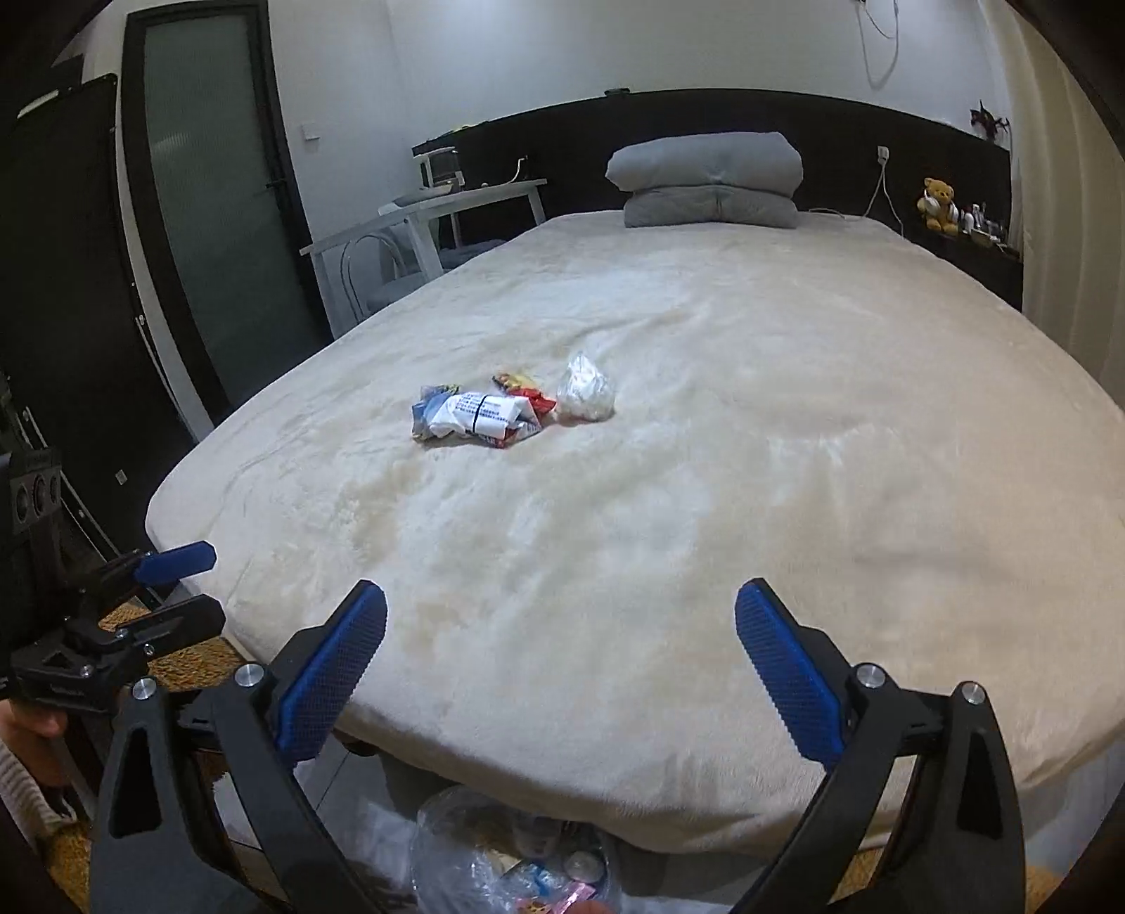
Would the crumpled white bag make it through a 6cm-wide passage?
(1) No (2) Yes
2
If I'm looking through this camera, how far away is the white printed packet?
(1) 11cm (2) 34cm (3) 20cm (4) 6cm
2
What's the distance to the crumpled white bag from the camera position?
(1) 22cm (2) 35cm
2
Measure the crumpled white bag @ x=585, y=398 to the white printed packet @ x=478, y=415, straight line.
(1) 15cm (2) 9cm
2
